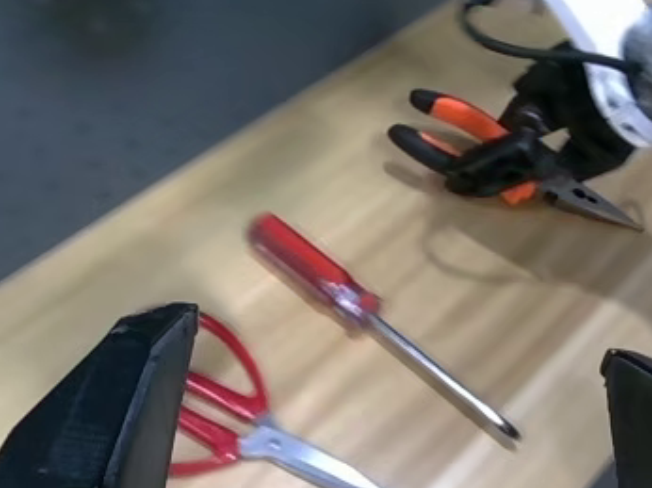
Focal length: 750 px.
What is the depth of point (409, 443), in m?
0.355
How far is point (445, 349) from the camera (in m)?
0.382
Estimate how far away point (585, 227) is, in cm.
41.9
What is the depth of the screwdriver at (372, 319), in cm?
40.6
